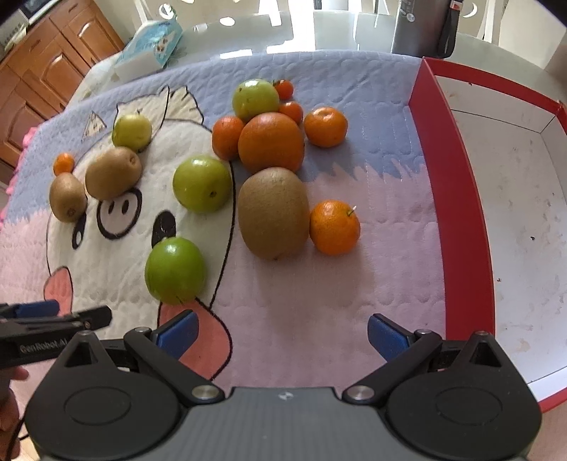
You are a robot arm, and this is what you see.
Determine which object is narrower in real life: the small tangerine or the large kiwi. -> the small tangerine
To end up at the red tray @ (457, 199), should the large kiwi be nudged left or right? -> right
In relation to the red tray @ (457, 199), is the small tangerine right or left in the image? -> left
